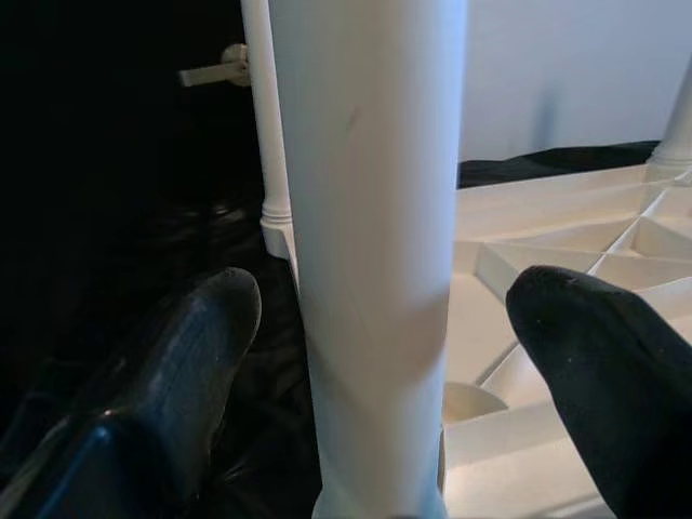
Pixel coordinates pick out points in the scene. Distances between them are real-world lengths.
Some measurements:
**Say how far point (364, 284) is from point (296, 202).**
roughly 20 millimetres

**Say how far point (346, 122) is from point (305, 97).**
roughly 8 millimetres

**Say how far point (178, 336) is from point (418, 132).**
roughly 50 millimetres

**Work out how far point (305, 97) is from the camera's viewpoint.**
72 millimetres.

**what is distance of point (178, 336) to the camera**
I'd estimate 66 millimetres.

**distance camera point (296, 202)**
Its depth is about 83 millimetres.

